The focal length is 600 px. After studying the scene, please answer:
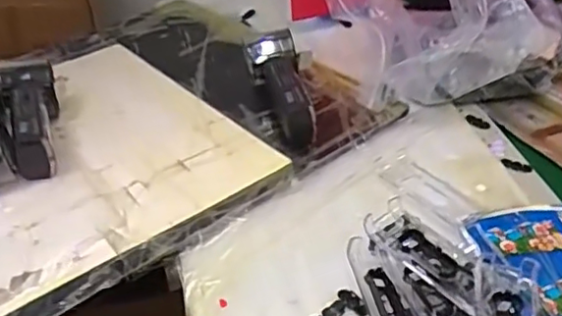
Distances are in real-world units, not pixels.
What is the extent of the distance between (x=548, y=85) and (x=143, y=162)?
1.635 ft

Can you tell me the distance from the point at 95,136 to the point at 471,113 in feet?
1.341

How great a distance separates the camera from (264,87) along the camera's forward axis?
2.239 feet

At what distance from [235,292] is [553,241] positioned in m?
0.267

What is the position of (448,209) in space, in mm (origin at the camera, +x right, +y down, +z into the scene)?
(147, 45, 509)

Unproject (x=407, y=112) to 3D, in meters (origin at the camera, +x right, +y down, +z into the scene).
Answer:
(0.137, -0.048, 0.639)

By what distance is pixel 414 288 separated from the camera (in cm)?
42.5

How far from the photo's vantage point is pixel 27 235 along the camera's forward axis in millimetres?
511

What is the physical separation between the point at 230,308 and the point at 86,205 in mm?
169

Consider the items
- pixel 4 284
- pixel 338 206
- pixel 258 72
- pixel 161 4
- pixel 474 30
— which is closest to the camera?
pixel 4 284

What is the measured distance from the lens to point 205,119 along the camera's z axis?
25.12 inches

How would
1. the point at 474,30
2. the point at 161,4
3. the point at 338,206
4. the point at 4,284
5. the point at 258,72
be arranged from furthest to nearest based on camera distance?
the point at 161,4
the point at 258,72
the point at 474,30
the point at 338,206
the point at 4,284

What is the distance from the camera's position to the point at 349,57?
2.458 feet

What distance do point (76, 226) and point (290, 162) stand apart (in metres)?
0.195

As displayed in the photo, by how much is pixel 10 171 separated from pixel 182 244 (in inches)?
7.19

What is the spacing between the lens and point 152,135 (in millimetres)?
620

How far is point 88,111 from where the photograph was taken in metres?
0.683

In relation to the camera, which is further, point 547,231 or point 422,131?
point 422,131

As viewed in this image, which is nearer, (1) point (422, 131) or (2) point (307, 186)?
(2) point (307, 186)

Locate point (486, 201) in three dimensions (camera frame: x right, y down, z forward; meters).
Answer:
(0.188, 0.040, 0.527)

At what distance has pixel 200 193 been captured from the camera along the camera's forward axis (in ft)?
1.756

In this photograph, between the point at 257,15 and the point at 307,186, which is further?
the point at 257,15

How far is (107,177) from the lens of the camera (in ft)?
1.890
